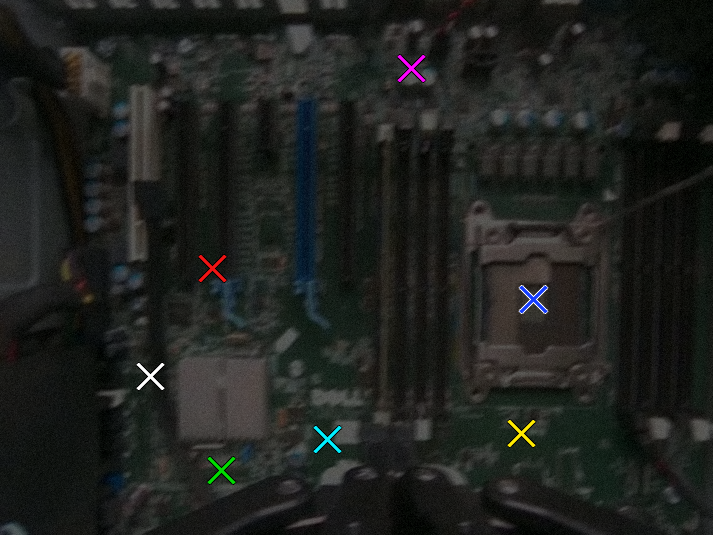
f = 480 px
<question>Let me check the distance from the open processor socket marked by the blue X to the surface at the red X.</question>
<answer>16.5 cm</answer>
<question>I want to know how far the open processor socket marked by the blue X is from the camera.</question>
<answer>23.9 cm</answer>
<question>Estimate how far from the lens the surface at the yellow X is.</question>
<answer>24.2 cm</answer>
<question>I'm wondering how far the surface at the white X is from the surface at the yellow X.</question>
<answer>19.6 cm</answer>
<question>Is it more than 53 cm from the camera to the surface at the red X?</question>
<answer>no</answer>
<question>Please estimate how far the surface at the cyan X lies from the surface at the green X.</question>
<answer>5.8 cm</answer>
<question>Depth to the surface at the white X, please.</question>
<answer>24.9 cm</answer>
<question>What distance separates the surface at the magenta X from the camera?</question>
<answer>24.4 cm</answer>
